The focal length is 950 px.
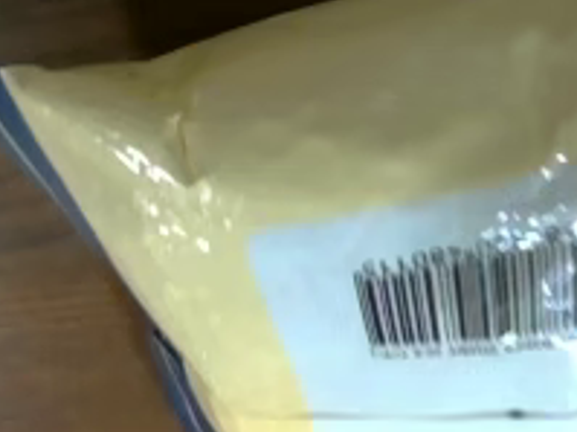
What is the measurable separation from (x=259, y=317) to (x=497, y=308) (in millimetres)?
27

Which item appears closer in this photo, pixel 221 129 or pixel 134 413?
pixel 221 129

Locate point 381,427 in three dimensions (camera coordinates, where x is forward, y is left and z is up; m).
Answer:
(0.115, -0.012, -0.026)

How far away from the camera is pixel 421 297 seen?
0.340ft

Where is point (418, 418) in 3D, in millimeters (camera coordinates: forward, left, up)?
(114, -16, -25)

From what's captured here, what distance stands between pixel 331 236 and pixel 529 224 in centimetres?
2.1

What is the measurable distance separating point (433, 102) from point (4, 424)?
0.109 metres

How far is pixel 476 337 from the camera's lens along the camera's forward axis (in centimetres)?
10.7

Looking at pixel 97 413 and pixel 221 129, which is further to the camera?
pixel 97 413

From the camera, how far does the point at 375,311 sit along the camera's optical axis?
105 mm

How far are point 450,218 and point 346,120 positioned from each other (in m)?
0.015

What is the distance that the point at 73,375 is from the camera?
0.160 meters

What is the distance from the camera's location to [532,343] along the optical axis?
0.350 ft

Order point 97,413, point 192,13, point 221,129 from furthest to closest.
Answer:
point 97,413 > point 192,13 > point 221,129

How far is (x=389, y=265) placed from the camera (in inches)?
4.00

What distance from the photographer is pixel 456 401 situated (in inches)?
4.43

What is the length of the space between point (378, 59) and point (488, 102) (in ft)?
0.040

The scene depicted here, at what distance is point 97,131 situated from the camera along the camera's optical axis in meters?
0.097

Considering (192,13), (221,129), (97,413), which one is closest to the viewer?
(221,129)

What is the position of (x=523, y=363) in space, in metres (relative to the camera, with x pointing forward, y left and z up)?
(0.109, -0.027, -0.017)

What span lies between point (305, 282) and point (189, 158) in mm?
19

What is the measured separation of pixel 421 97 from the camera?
9.5cm

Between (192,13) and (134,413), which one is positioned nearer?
(192,13)
